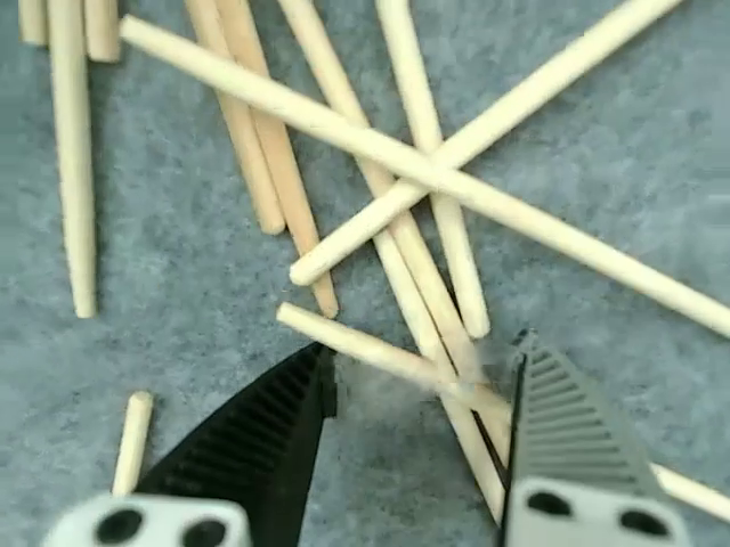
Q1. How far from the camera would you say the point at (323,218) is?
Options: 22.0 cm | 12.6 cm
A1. 12.6 cm

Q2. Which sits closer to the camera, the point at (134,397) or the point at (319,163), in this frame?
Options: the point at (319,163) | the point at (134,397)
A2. the point at (319,163)

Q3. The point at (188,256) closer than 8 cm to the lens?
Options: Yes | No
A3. No

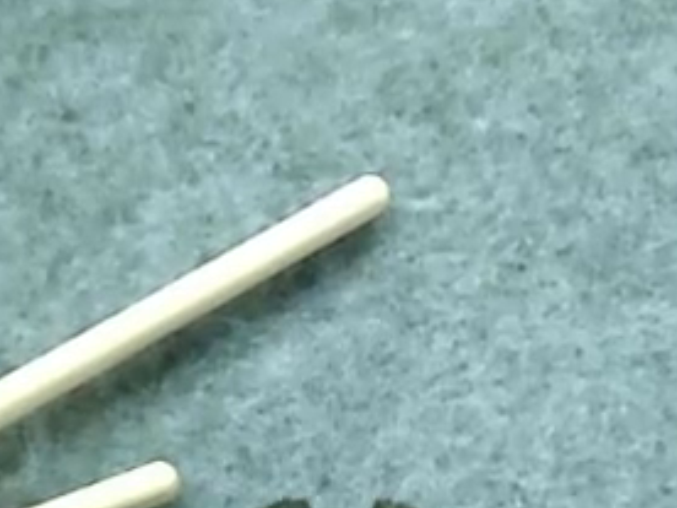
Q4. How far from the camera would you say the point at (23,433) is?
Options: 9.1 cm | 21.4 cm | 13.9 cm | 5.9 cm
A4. 21.4 cm

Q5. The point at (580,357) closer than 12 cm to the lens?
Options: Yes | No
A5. No

